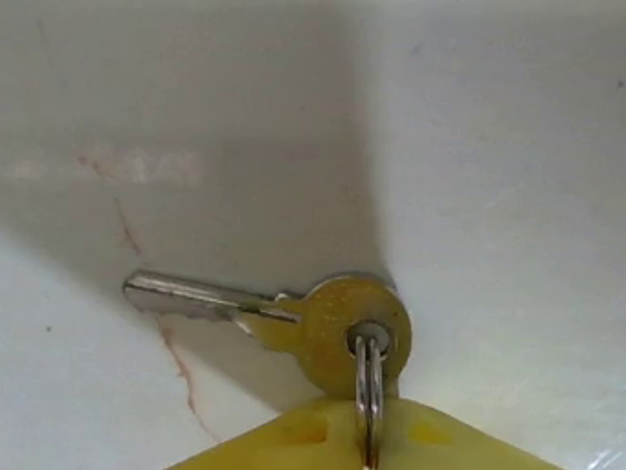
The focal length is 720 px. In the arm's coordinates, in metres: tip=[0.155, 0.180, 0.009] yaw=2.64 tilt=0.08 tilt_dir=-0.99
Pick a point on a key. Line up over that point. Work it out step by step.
Key: pixel (272, 313)
Spot straight below the gripper: (370, 434)
Offset right in the image ≈ -0.012 m
Offset up in the image ≈ 0.021 m
Image right, in the arm's axes = (cos(yaw), sin(yaw)) = (cos(2.64), sin(2.64)) = (-0.877, 0.481)
Image up, in the arm's axes = (-sin(yaw), cos(yaw)) = (-0.481, -0.877)
Move = offset right × image right + offset up × image up = -0.012 × (-0.877, 0.481) + 0.021 × (-0.481, -0.877) = (0.000, -0.024) m
New position = tip + move = (0.155, 0.180) + (0.000, -0.024) = (0.155, 0.156) m
Distance to move = √(0.000² + (-0.024)²) = 0.024 m
Lined up before moving (within 0.02 m)? 0.024 ≥ 0.02, so no
